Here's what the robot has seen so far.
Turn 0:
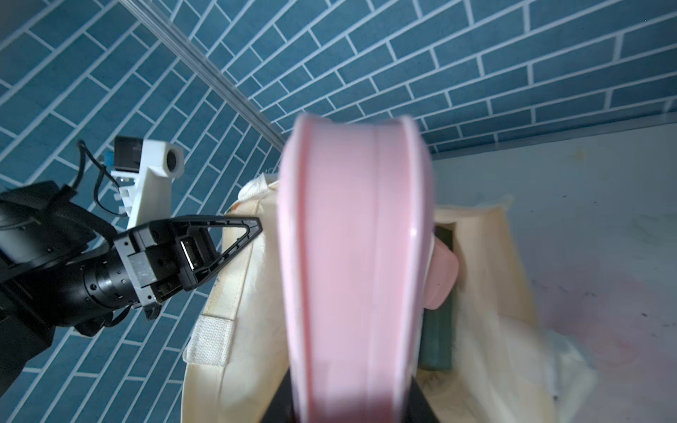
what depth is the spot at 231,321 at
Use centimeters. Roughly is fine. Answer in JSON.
{"result_cm": 25}
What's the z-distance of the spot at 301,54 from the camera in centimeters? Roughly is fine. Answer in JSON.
{"result_cm": 48}
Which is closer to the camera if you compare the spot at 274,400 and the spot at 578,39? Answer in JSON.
{"result": "spot at 274,400"}
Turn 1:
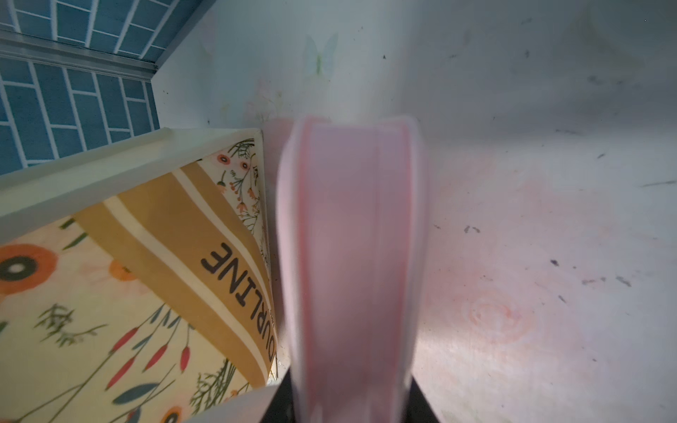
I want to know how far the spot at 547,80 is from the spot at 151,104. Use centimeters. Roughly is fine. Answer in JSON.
{"result_cm": 73}
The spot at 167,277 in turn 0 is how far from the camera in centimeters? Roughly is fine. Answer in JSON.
{"result_cm": 22}
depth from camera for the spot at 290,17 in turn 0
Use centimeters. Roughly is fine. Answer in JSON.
{"result_cm": 42}
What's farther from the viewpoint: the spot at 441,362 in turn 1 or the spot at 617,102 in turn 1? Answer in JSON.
{"result": "spot at 441,362 in turn 1"}
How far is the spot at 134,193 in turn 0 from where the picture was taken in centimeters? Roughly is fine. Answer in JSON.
{"result_cm": 24}
